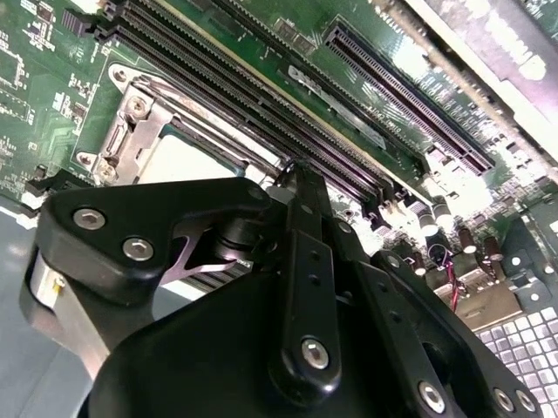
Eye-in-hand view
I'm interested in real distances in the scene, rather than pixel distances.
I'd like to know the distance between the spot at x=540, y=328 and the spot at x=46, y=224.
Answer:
197 mm.
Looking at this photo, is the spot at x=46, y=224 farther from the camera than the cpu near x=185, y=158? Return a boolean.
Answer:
False
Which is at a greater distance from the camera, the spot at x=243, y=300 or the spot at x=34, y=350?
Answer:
The spot at x=34, y=350.
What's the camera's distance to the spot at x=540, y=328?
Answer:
158 mm.
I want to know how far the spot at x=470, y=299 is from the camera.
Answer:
193 mm.
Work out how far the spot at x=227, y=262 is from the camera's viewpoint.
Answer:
115 mm.
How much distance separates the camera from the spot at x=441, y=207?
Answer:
171 mm.
